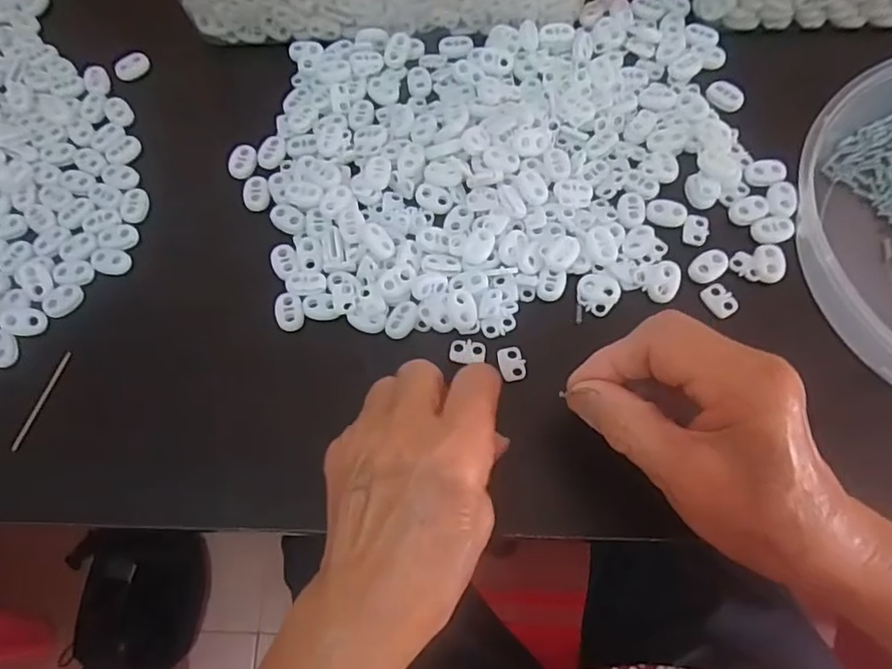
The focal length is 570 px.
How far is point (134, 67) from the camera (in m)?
0.379
